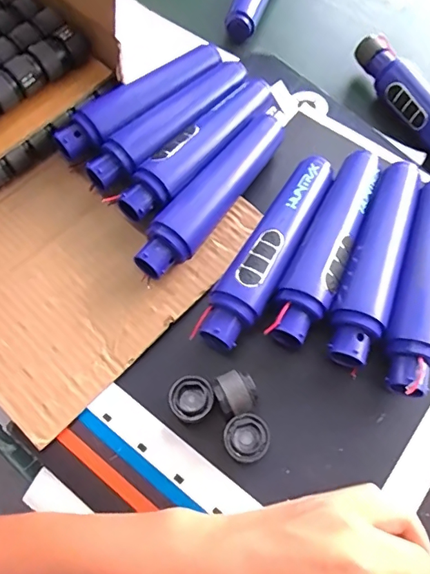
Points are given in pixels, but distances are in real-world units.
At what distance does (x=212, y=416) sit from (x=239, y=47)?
37.6cm

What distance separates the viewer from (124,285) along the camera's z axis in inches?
14.37

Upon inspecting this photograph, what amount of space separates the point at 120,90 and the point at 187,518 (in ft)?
1.127

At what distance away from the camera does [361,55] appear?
0.444 m

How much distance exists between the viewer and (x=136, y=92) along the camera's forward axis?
40.6 cm

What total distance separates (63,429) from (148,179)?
0.630 feet

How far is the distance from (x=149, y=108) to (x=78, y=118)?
0.060 meters

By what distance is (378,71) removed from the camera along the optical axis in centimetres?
43.3

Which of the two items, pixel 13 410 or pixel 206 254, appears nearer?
pixel 13 410

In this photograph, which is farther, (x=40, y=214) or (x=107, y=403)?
(x=40, y=214)

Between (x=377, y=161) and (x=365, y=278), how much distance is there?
0.110 meters

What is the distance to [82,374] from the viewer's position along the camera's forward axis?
33.2cm

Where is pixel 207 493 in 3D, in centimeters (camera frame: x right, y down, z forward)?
(-0.5, 13.7, 30.7)

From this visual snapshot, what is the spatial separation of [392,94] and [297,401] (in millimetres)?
291

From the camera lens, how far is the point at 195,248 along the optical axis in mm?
356

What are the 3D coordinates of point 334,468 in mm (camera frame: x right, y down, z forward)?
(81, 123, 312)

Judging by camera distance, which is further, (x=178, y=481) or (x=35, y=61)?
(x=35, y=61)

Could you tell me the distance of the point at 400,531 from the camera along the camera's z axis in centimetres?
26.5

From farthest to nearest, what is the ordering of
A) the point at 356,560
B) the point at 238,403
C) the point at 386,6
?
the point at 386,6 → the point at 238,403 → the point at 356,560

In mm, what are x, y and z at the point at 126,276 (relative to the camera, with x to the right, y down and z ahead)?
(-70, -9, 367)

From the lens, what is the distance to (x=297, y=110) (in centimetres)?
43.1

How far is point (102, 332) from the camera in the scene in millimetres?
345

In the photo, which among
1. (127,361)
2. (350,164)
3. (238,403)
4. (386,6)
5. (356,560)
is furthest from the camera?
(386,6)
